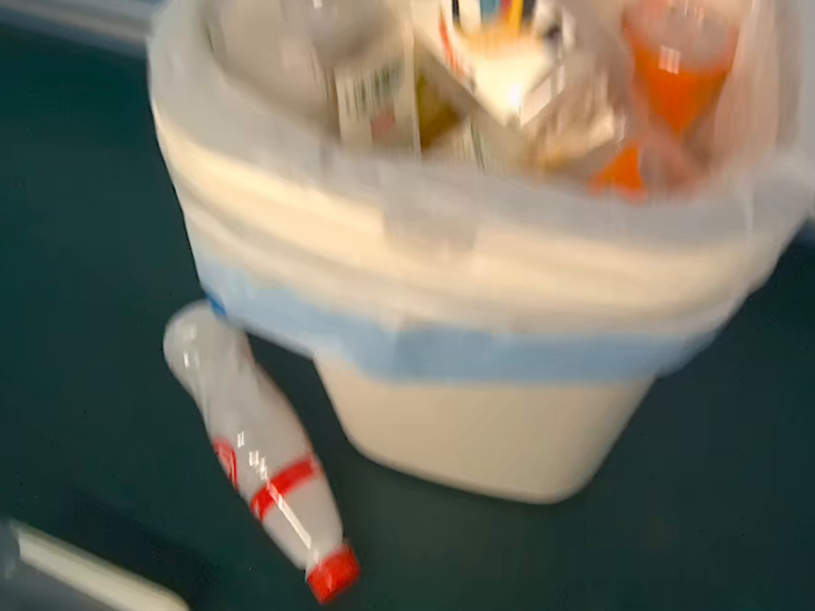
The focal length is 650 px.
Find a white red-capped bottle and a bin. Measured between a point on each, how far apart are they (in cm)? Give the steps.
White red-capped bottle: pixel (264, 451), depth ≈ 42.3 cm
Bin: pixel (490, 306), depth ≈ 23.1 cm
Offset in the image plane ≈ 16.0 cm
Depth offset = 42.3 − 23.1 = 19.2 cm
Total distance = √(offset in the image plane² + depth offset²) = √(16.0² + 19.2²) = 25.0 cm
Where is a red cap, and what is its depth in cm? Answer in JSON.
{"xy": [335, 572], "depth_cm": 40.3}
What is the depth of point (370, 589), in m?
0.426
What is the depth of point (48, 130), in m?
0.643
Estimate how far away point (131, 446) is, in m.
0.473
